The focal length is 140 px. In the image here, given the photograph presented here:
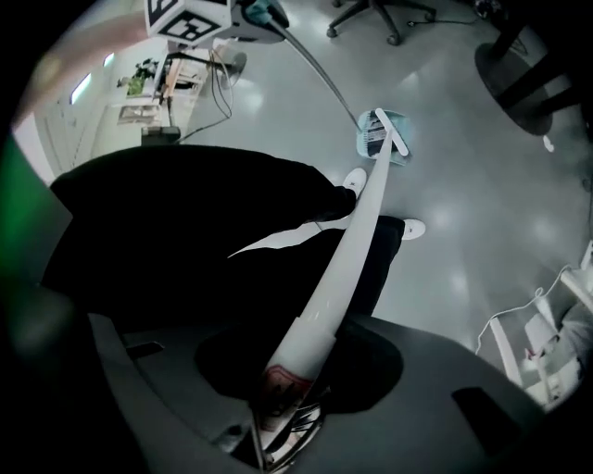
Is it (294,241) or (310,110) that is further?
(294,241)

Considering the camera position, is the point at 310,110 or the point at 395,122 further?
the point at 310,110

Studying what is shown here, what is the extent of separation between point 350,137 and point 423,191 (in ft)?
1.56

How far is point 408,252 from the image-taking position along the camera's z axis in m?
0.67

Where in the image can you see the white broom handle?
(345,245)

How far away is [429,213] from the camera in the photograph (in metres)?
0.56

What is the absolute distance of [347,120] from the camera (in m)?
0.62

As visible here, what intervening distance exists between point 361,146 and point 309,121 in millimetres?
384

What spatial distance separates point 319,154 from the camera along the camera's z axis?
0.78 m

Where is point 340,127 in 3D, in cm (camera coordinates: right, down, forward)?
(23.4, -62.2, 65.6)

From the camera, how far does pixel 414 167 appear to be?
530mm

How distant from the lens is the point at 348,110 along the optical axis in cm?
59.4

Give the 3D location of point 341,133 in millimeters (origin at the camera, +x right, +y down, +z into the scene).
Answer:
(238, -585, 669)

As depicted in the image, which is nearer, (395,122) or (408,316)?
(395,122)

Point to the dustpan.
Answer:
[380,143]

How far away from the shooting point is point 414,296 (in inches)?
27.66

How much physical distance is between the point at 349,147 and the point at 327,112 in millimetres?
266

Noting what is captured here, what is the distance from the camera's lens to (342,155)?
0.71m

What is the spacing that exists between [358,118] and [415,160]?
0.37 m
